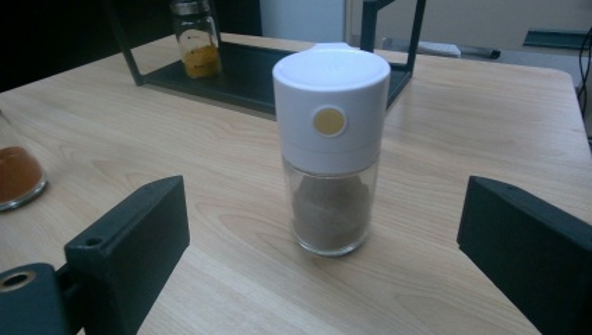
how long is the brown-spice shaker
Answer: 0.148 metres
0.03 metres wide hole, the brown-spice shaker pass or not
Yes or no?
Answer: no
